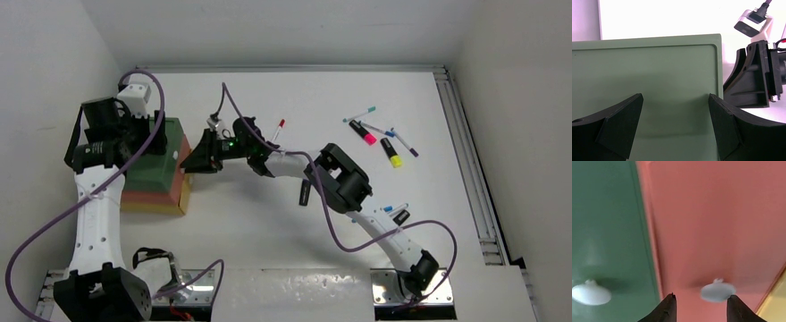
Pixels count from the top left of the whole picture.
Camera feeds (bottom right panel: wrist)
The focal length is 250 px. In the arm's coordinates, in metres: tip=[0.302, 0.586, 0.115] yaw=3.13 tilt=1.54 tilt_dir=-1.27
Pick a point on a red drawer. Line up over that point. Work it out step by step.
Red drawer: pixel (740, 215)
Where the gripper would land: (701, 298)
Offset right in the image: about 0.061 m
Offset up in the image: about 0.020 m
Image right, in the arm's axes = (cos(yaw), sin(yaw)) = (cos(3.13), sin(3.13)) = (-1.000, 0.012)
Image up, in the arm's axes = (-sin(yaw), cos(yaw)) = (-0.012, -1.000)
Move = offset right * image right + offset up * image up = 0.061 * (-1.000, 0.012) + 0.020 * (-0.012, -1.000) = (-0.061, -0.019) m
New position = tip + move = (0.302, 0.586) + (-0.061, -0.019) = (0.241, 0.567) m
Length of the move = sqrt((-0.061)^2 + (-0.019)^2) = 0.064 m
Lined up to begin with (within 0.02 m)? 0.064 >= 0.02, so no
